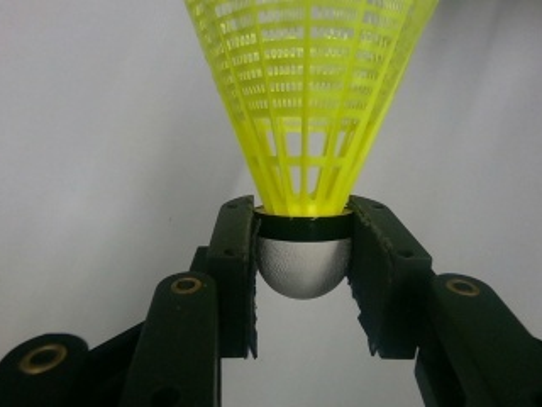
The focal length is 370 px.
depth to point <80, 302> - 23.8 cm
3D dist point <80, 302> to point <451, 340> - 24.1 cm
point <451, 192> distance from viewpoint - 24.2 cm
